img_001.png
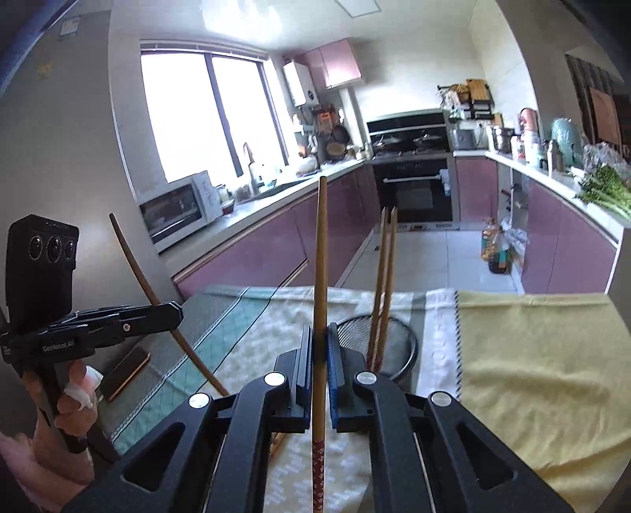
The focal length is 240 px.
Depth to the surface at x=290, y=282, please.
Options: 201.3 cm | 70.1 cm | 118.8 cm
118.8 cm

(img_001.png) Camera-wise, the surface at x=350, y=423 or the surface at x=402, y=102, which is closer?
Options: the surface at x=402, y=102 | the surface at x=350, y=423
the surface at x=350, y=423

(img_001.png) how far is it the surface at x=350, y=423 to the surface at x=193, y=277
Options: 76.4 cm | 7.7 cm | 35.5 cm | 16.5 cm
76.4 cm

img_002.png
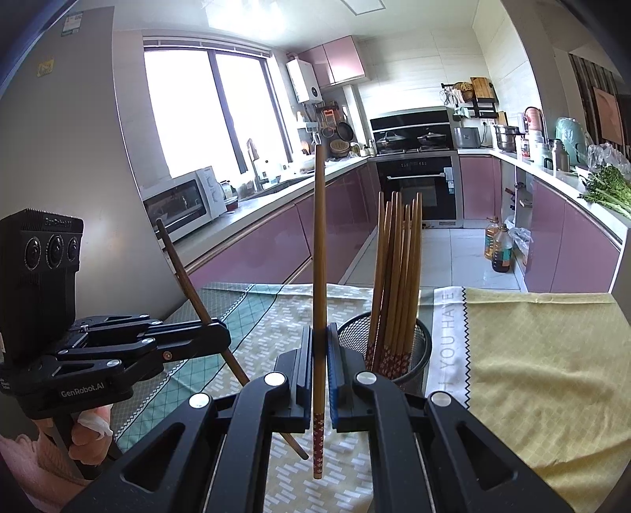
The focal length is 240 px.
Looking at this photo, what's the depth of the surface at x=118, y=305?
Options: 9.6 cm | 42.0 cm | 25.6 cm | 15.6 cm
42.0 cm

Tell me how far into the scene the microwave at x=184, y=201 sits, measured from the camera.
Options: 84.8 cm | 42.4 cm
84.8 cm

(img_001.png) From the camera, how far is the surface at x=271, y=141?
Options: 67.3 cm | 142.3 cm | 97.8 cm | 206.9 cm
206.9 cm

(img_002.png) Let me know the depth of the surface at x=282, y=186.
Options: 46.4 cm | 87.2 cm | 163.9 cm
163.9 cm

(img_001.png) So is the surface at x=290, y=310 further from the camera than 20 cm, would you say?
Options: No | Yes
Yes

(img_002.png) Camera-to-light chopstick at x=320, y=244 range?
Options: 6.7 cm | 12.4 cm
12.4 cm

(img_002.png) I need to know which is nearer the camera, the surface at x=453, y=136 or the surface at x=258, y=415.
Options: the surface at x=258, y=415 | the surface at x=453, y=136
the surface at x=258, y=415

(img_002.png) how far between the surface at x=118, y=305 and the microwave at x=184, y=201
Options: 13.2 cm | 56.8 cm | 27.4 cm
56.8 cm

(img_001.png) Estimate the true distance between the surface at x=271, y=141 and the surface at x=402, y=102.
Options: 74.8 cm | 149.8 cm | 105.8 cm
149.8 cm

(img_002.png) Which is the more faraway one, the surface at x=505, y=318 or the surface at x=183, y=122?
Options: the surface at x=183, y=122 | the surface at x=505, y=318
the surface at x=183, y=122

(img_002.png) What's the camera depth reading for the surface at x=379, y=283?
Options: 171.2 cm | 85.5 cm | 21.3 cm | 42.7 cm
21.3 cm

